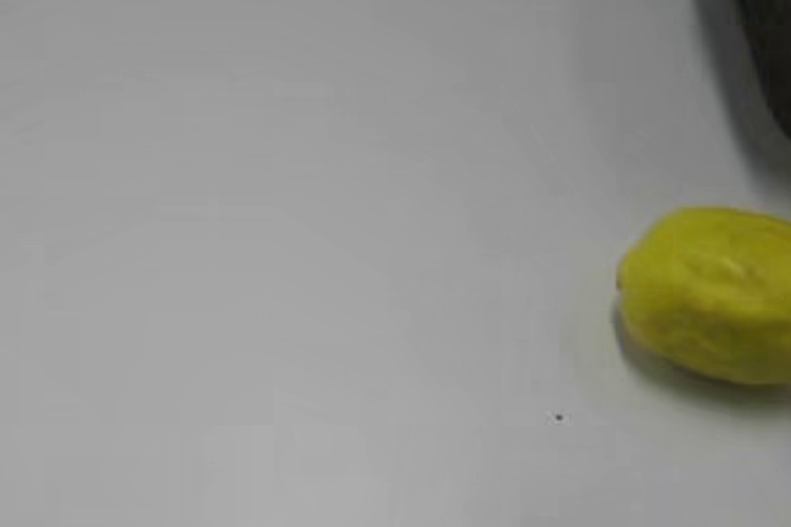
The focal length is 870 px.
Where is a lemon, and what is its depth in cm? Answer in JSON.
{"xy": [734, 297], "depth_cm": 30.4}
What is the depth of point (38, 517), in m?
0.34
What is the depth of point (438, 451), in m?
0.34
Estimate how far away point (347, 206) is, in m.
0.40
